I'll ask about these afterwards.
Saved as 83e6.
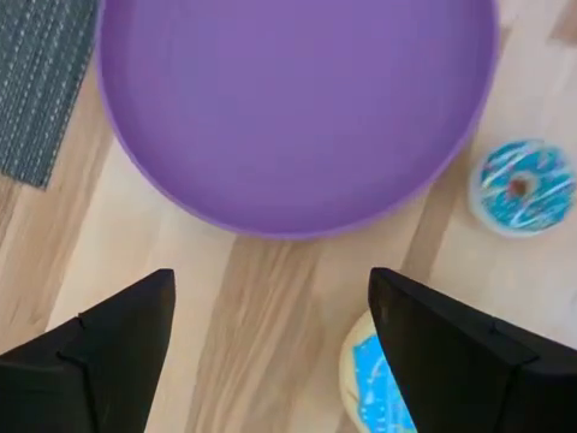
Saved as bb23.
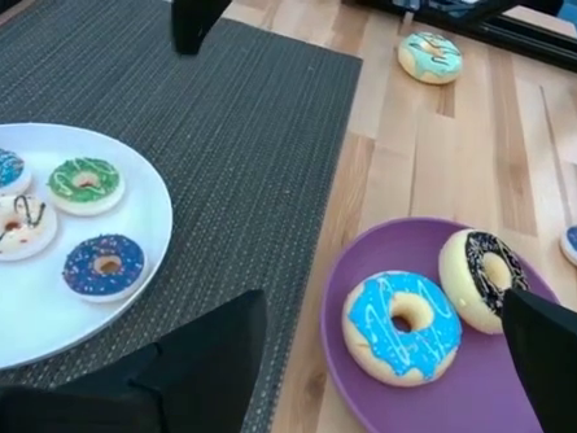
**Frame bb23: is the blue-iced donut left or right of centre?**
Left

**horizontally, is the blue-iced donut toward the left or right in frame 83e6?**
Right

